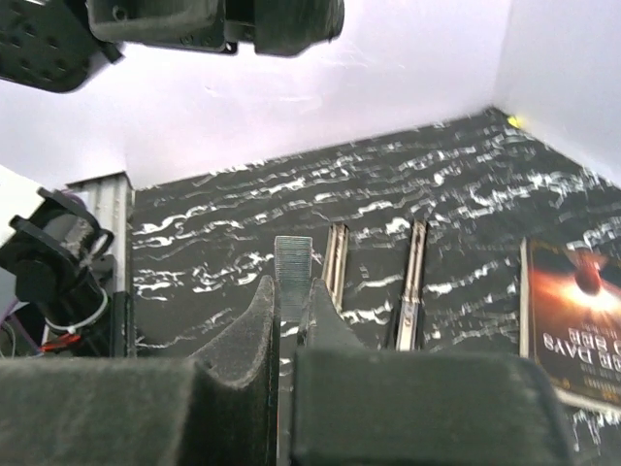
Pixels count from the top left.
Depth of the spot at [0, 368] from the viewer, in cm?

Roughly 3.4 cm

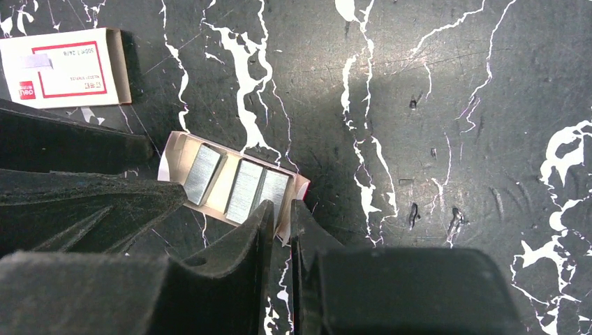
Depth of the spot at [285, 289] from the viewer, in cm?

Roughly 18.2 cm

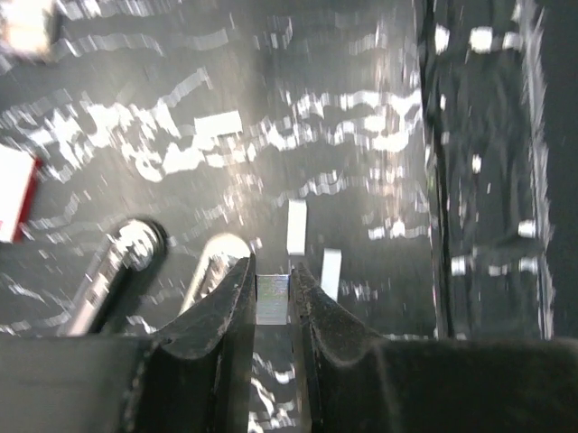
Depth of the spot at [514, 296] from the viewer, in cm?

Roughly 28.4 cm

